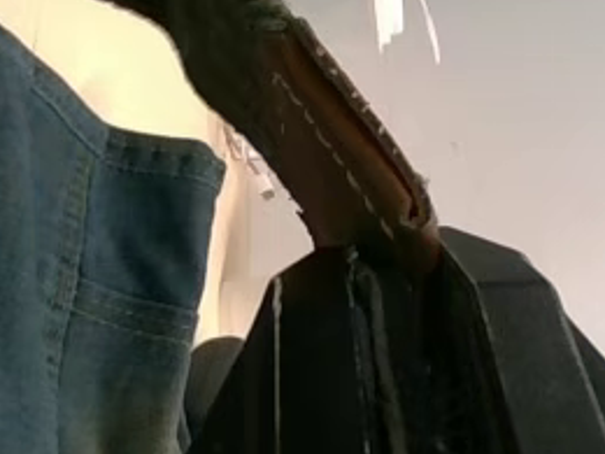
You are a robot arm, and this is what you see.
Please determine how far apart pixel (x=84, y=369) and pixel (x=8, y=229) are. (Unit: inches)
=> 2.7 in.
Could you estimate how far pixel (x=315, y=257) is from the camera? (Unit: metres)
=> 0.081 m.
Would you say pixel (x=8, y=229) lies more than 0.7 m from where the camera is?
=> No.
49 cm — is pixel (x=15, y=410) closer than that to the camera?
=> Yes.
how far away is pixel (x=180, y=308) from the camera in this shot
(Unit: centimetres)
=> 36.7 cm.
